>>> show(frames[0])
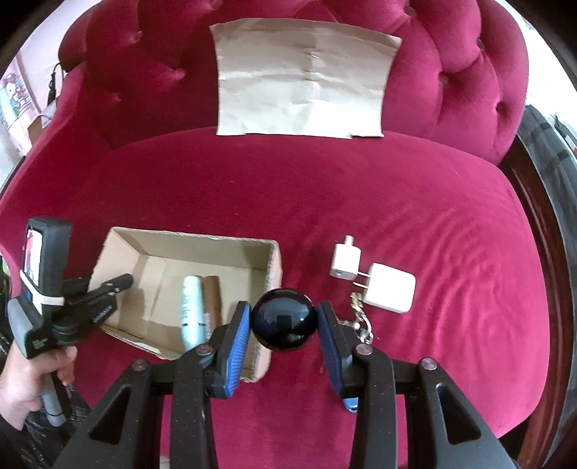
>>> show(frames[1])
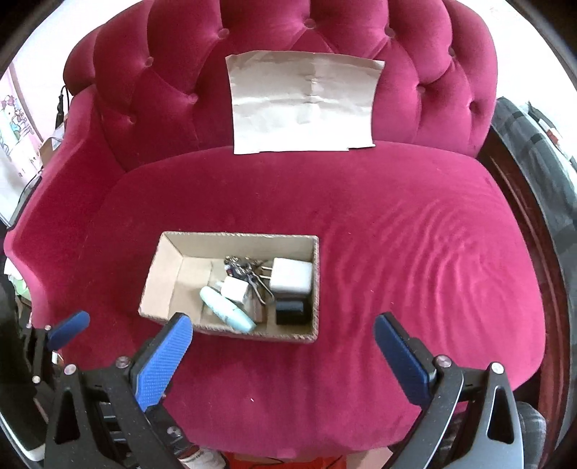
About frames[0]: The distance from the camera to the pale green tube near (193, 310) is eight inches.
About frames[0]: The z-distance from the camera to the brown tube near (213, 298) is nine inches.
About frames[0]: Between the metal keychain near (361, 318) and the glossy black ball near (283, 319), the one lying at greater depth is the metal keychain.
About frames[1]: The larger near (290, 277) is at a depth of eleven inches.
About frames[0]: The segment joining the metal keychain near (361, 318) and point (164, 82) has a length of twenty-one inches.
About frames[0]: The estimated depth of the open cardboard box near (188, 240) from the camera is eight inches.
